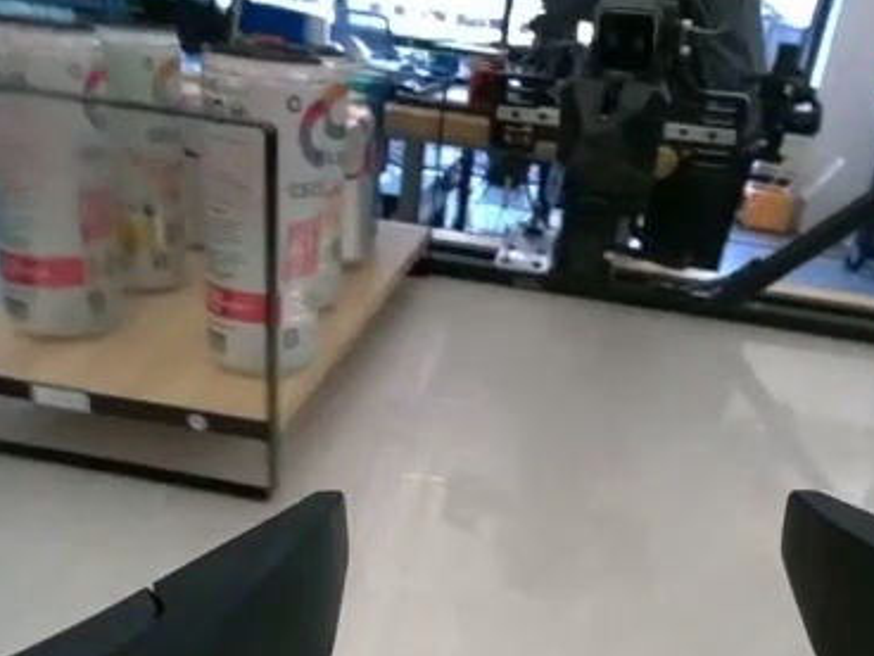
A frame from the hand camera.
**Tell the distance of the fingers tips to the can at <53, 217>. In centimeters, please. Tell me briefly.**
It measures 37.3 centimeters.

